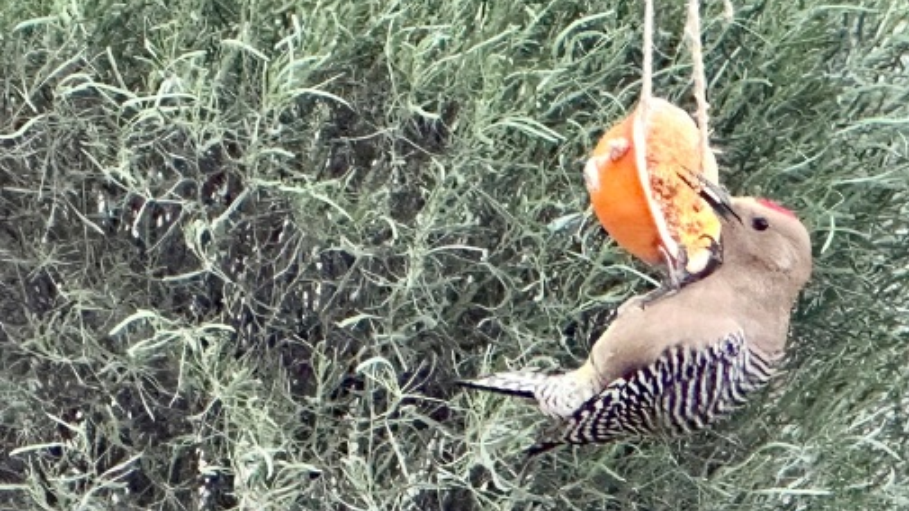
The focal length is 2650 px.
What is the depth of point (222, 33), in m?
1.460
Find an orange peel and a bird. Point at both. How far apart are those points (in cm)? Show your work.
Orange peel: at (656, 189), depth ≈ 124.6 cm
Bird: at (681, 339), depth ≈ 121.5 cm
Offset in the image plane ≈ 7.0 cm
Depth offset = 124.6 − 121.5 = 3.1 cm
Straight-line distance = √(offset in the image plane² + depth offset²) = √(7.0² + 3.1²) = 7.7 cm
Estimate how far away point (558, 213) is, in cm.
150.6
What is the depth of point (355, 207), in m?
1.460
